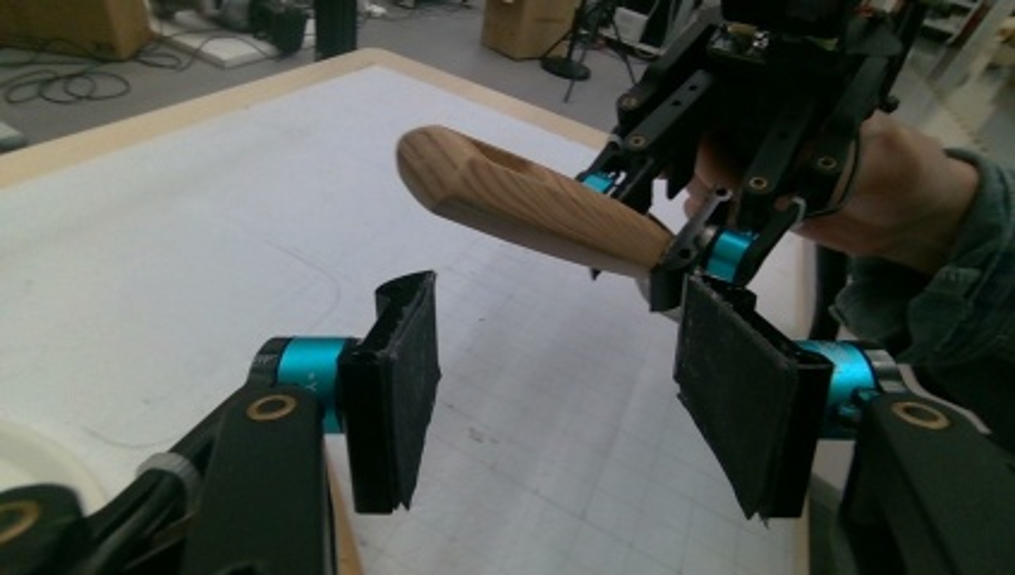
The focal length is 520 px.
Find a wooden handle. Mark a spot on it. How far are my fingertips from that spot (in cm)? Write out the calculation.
Where the fingertips would meet: at (552, 320), depth: about 11.4 cm
Wooden handle: at (479, 185), depth: about 8.8 cm
Forward = object depth - fingertip depth = 8.8 - 11.4 = -2.6 cm
Right of the fingertips: about -1.4 cm
Down from the fingertips: about -2.4 cm
Distance = sqrt(forward^2 + right^2 + down^2) = sqrt((-2.6)^2 + (-1.4)^2 + (-2.4)^2) = 3.8 cm
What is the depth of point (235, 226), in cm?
34.9
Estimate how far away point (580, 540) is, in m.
0.236
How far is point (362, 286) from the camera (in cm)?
33.0
